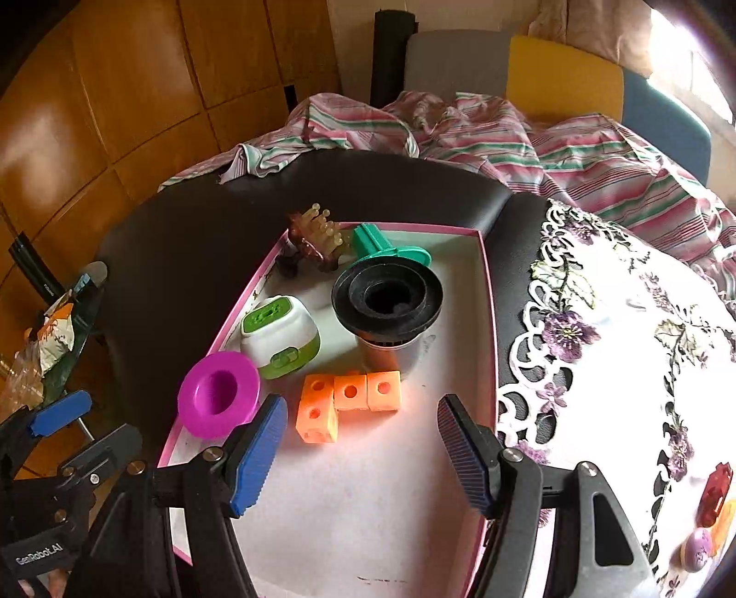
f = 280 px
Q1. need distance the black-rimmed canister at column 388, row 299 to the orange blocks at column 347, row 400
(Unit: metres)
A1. Around 0.063 metres, point to point.

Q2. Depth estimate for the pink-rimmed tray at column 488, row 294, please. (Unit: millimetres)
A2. That's 184 millimetres.

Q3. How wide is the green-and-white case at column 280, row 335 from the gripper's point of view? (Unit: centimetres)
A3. That'd be about 4.5 centimetres.

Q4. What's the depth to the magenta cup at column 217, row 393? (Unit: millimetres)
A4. It's roughly 155 millimetres from the lens.

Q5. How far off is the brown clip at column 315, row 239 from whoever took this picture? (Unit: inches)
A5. It's 8.8 inches away.

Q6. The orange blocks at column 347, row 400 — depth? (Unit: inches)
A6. Roughly 6.3 inches from the viewpoint.

